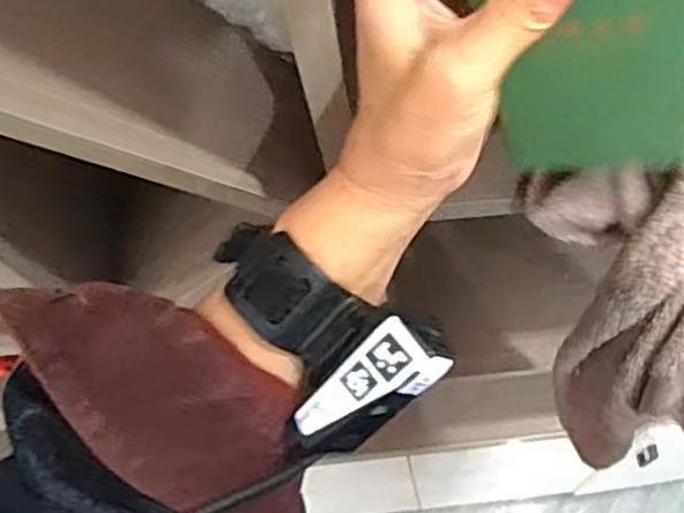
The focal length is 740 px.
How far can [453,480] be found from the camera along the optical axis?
5.904ft

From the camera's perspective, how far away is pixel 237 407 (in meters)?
0.311

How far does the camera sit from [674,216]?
12.83 inches

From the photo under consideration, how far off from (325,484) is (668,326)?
5.014 ft

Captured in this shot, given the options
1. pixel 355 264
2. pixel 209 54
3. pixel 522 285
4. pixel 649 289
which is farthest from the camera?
pixel 522 285

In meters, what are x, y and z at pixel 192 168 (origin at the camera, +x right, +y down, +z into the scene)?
(-0.074, -0.047, 0.397)

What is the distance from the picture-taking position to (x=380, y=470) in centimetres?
184.2

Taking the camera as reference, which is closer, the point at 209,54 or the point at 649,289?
the point at 649,289

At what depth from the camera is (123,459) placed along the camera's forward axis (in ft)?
0.986

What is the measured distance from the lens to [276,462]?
0.325 metres

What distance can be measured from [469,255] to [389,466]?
118.6 cm

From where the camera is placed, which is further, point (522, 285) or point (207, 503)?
point (522, 285)

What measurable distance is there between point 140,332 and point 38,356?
36mm

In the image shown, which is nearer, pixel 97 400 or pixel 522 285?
pixel 97 400

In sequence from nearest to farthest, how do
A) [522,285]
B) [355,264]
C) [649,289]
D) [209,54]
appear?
[355,264]
[649,289]
[209,54]
[522,285]

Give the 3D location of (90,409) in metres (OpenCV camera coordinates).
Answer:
(-0.090, 0.056, 0.300)

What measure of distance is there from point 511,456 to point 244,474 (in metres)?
1.560

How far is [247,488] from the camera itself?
32.2 centimetres

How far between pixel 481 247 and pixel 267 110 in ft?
1.250

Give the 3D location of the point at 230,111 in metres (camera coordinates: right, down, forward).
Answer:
(-0.058, -0.080, 0.415)

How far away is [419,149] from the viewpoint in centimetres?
26.6

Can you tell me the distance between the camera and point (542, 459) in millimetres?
1755

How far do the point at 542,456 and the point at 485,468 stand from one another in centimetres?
13.9
